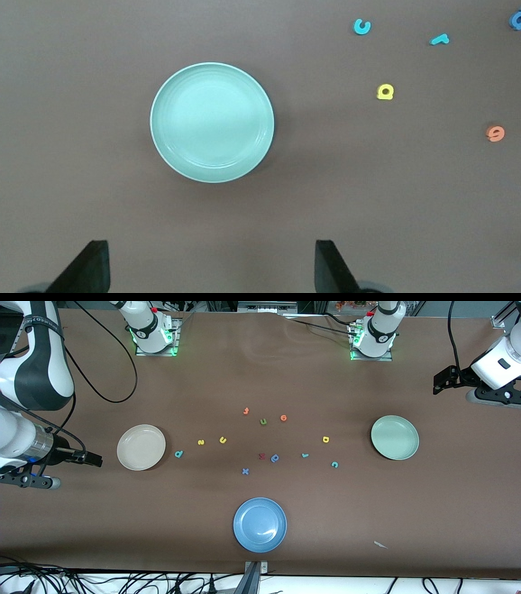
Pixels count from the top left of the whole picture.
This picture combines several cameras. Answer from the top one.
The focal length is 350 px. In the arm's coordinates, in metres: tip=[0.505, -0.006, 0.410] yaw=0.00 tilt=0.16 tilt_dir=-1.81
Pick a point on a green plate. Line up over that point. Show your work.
Green plate: pixel (213, 123)
Where the gripper would land: (238, 92)
Offset right in the image ≈ -0.042 m
Offset up in the image ≈ -0.051 m
Image right, in the arm's axes = (cos(yaw), sin(yaw)) = (cos(0.00), sin(0.00)) = (1.000, 0.000)
Image up, in the arm's axes = (-sin(yaw), cos(yaw)) = (0.000, 1.000)
Move = offset right · image right + offset up · image up = -0.042 · (1.000, 0.000) + (-0.051) · (0.000, 1.000) = (-0.042, -0.051) m
New position = tip + move = (0.505, -0.006) + (-0.042, -0.051) = (0.463, -0.057) m
Length of the move = √((-0.042)² + (-0.051)²) = 0.066 m
Already lined up (within 0.02 m)? 0.066 ≥ 0.02, so no
